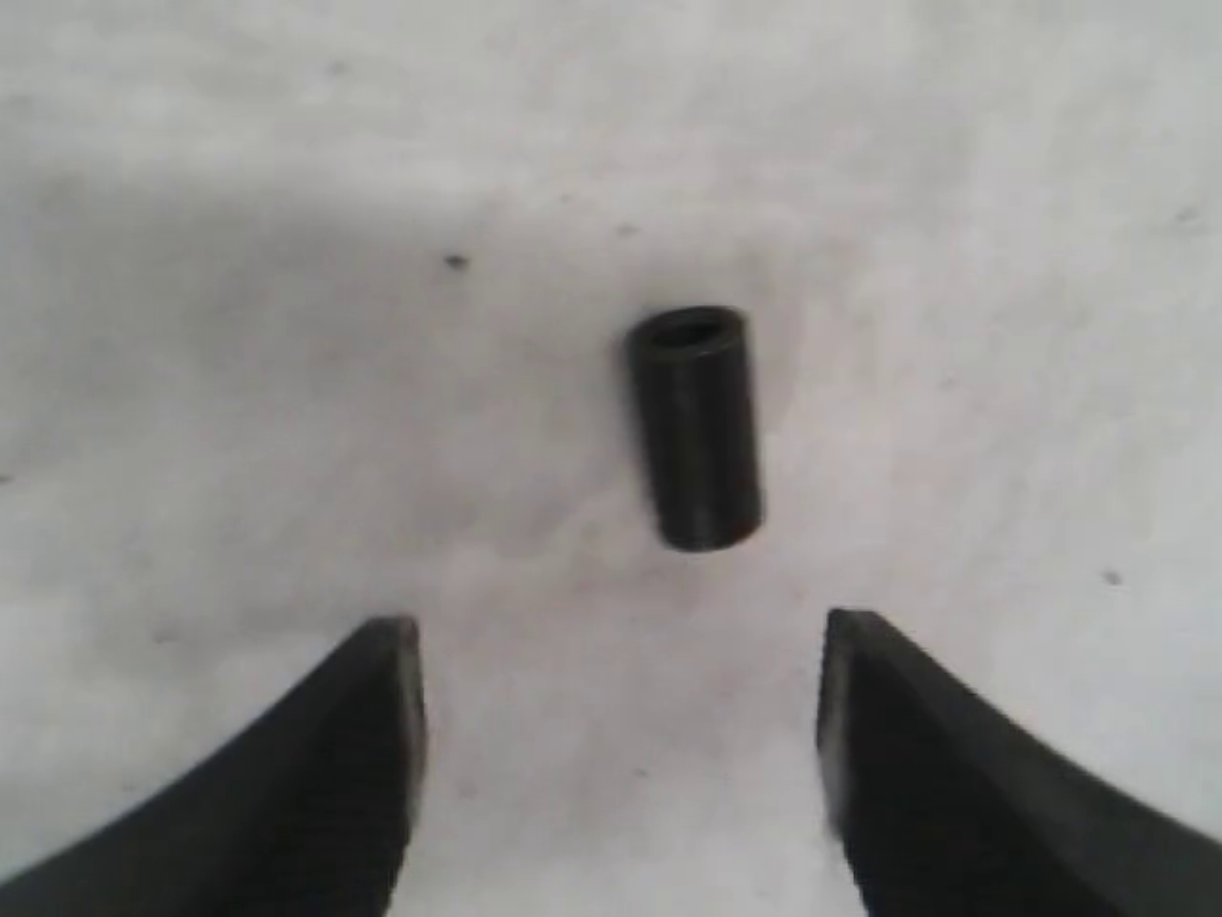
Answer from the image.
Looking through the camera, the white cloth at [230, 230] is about 10.5 cm away.
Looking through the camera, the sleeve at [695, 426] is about 13.5 cm away.
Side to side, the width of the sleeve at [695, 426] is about 1.8 cm.
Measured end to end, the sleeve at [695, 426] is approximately 3.7 cm.
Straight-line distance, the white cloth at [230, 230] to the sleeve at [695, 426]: 6.6 cm.
